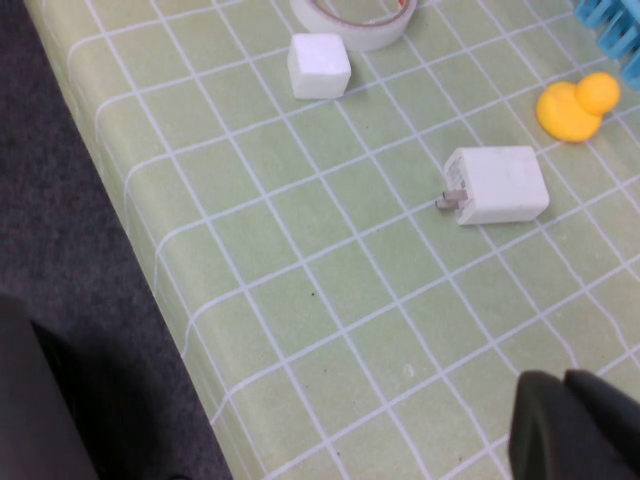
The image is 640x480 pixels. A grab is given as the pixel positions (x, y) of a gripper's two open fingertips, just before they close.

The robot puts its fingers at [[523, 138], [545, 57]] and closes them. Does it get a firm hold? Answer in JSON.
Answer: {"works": false, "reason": "slips"}

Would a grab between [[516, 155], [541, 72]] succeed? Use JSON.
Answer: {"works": false, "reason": "slips"}

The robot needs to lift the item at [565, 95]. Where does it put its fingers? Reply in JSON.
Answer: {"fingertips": [[544, 69], [597, 155]]}

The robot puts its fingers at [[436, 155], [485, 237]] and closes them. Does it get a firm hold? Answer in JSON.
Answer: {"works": true}

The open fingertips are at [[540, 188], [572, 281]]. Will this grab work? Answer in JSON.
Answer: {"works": false, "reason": "slips"}

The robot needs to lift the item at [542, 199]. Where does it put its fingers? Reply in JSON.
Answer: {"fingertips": [[479, 145], [502, 241]]}

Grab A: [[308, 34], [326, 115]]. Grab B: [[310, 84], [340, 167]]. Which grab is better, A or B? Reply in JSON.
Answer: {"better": "A", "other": "finger_hits_object"}

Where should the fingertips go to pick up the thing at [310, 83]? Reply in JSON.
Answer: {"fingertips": [[273, 75], [355, 71]]}

